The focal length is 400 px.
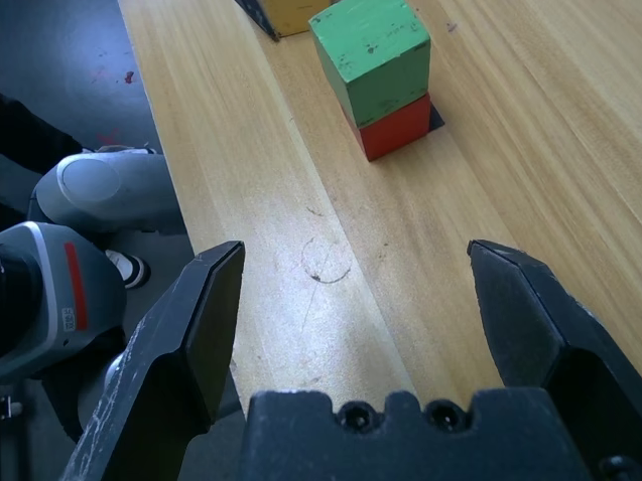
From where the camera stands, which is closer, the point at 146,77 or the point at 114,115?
the point at 146,77

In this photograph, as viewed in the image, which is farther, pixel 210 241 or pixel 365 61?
pixel 210 241

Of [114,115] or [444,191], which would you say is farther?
[114,115]

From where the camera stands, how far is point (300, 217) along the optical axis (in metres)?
0.237

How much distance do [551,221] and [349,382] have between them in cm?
13.5

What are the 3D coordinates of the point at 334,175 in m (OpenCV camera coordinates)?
(0.008, -0.039, 0.240)

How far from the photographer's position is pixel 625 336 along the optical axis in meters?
0.189

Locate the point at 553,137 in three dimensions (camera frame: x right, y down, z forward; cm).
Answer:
(12.9, -5.7, 22.1)

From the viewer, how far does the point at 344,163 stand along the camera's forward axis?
0.241 m

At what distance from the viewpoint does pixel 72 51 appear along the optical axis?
1541 mm

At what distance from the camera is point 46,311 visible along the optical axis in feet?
1.120

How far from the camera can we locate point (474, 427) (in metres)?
0.056

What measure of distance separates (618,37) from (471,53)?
79 millimetres

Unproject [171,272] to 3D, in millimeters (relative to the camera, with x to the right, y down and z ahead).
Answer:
(-485, 102, 1280)

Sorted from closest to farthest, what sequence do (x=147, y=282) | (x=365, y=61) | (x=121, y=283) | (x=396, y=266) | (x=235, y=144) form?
(x=365, y=61) → (x=396, y=266) → (x=235, y=144) → (x=121, y=283) → (x=147, y=282)

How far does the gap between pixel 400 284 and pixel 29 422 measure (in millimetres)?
1452

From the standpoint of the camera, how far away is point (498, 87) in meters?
0.235

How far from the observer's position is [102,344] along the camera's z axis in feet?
1.281

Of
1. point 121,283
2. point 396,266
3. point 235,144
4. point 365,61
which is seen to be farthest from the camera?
point 121,283

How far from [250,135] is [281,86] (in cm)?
4.0

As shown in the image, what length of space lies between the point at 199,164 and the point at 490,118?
182 mm

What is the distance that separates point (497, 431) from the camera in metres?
0.056

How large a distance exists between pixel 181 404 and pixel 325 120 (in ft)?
0.674
